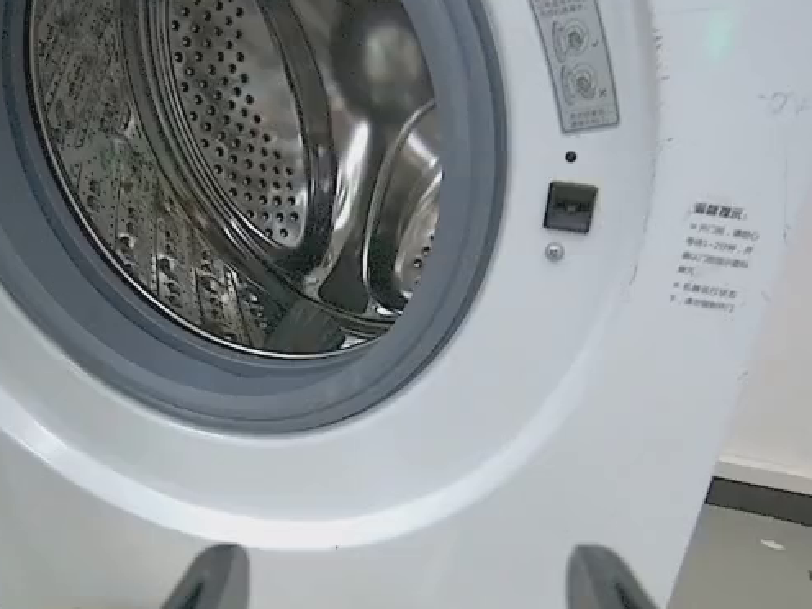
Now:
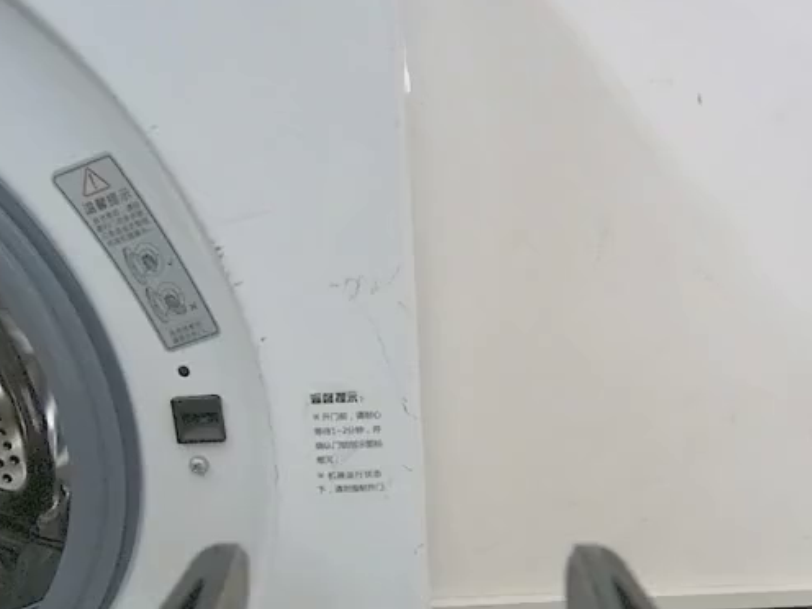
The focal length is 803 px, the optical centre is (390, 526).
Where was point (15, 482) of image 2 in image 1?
[291, 238]
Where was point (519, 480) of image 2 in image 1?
[775, 340]
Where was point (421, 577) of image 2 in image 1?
[730, 406]
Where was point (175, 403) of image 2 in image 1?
[553, 187]
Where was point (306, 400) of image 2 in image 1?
[690, 208]
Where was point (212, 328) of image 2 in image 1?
[613, 118]
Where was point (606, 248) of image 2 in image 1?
out of view
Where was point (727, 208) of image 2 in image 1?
out of view
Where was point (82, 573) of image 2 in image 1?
[414, 333]
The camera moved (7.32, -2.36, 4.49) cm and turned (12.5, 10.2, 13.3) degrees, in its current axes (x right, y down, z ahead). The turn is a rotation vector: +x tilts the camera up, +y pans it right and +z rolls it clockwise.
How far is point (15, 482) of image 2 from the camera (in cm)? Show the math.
Match in image 1: (291, 238)
Lens distortion: small
Without the rotation = (291, 238) rotated by (-12.5, -10.2, -13.3) degrees = (106, 461)
Disparity in x = 106 - 15 = 91 px
Pixels from centre = 106 - 390 = -284 px
Depth = (focal length × move right - pixels from centre × move ahead) / disparity = (803 × 7.32 - (-284) × 4.49) / 91 = (5877.96 - (-1275.16)) / 91 = 7153.12 / 91 = 78.6 cm
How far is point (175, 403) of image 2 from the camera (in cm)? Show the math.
Match in image 1: (553, 187)
Lens distortion: small
Without the rotation = (553, 187) rotated by (-12.5, -10.2, -13.3) degrees = (347, 371)
Disparity in x = 347 - 175 = 172 px
Pixels from centre = 347 - 390 = -43 px
Depth = (focal length × move right - pixels from centre × move ahead) / disparity = (803 × 7.32 - (-43) × 4.49) / 172 = (5877.96 - (-193.07)) / 172 = 6071.03 / 172 = 35.3 cm
